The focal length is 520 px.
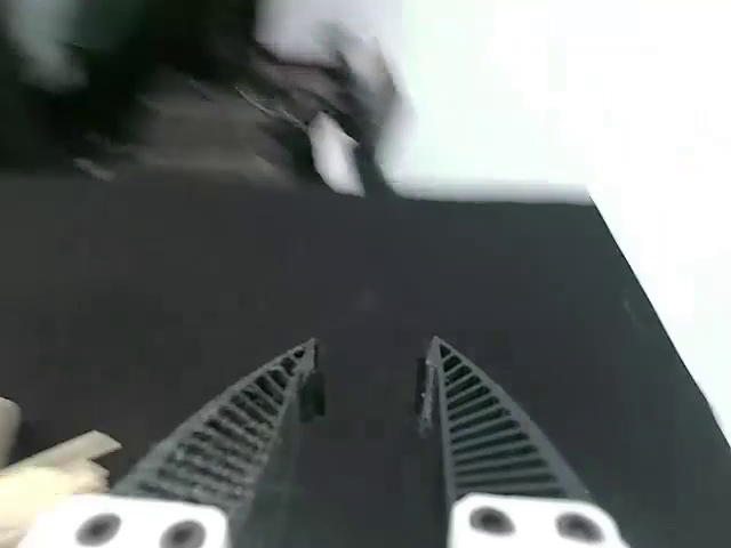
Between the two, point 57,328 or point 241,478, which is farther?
point 57,328

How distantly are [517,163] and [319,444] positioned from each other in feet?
1.381

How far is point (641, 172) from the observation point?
524 millimetres

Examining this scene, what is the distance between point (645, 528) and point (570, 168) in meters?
0.370

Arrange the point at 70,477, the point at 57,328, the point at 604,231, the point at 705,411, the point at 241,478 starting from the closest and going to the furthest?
the point at 241,478 < the point at 70,477 < the point at 57,328 < the point at 705,411 < the point at 604,231

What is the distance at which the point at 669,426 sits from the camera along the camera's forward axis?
454mm

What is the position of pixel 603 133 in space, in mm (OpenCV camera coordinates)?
(257, -141, 548)

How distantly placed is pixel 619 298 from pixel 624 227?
82mm

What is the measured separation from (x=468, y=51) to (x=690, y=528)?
0.585 metres

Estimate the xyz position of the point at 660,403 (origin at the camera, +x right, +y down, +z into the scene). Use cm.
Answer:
(26.9, 12.2, 46.5)

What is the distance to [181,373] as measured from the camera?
0.399m

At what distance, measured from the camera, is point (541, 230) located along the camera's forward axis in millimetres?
557

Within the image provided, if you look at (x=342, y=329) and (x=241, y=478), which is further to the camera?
(x=342, y=329)

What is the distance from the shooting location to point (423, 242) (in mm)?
516

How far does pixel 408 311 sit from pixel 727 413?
0.995ft

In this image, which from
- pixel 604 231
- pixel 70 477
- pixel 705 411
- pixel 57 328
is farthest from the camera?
pixel 604 231

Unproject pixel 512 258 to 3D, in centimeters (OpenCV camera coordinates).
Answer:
(15.5, -0.9, 52.7)

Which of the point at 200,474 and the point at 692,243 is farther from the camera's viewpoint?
the point at 692,243

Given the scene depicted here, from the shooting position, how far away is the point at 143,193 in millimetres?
483

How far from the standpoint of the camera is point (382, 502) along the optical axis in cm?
37.4

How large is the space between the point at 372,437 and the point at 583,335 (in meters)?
0.231

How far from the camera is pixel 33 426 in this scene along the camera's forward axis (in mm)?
359

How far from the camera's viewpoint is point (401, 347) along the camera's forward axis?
44.7cm
